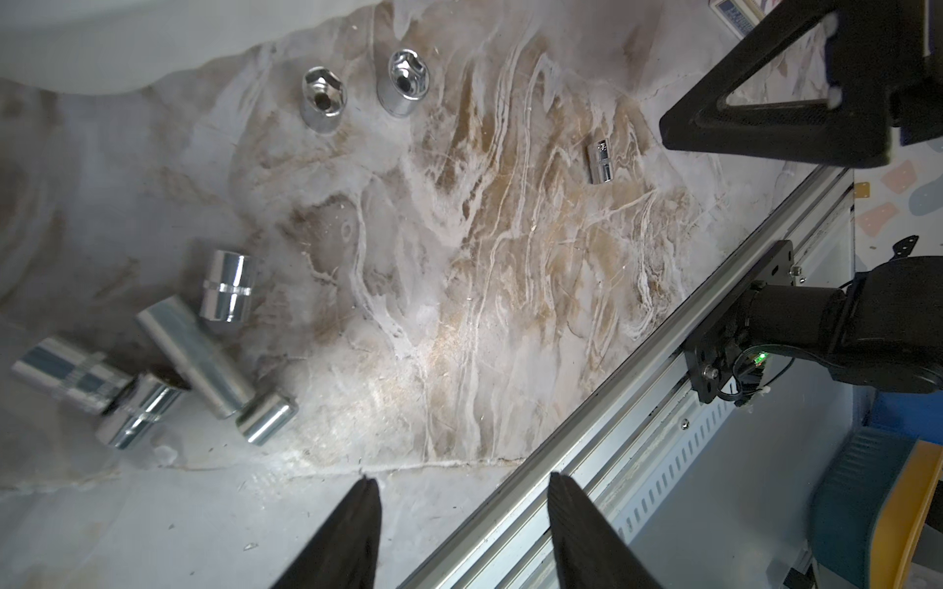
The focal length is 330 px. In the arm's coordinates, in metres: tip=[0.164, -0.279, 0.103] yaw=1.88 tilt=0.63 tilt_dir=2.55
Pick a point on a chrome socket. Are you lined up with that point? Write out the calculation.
Chrome socket: pixel (404, 80)
Going straight down, the gripper lands at: (380, 393)
Gap right in the picture ≈ 0.011 m
Gap up in the picture ≈ 0.141 m
Picture right, in the arm's axes = (cos(yaw), sin(yaw)) = (cos(1.88), sin(1.88)) = (-0.304, 0.953)
Picture up, in the arm's axes = (-sin(yaw), cos(yaw)) = (-0.953, -0.304)
Move = gap right × picture right + gap up × picture up = 0.011 × (-0.304, 0.953) + 0.141 × (-0.953, -0.304) = (-0.138, -0.032) m
Goal = tip + move = (0.164, -0.279) + (-0.138, -0.032) = (0.026, -0.311) m
Length of the move = √((-0.138)² + (-0.032)²) = 0.142 m
Lined up (within 0.02 m)? 0.142 ≥ 0.02, so no
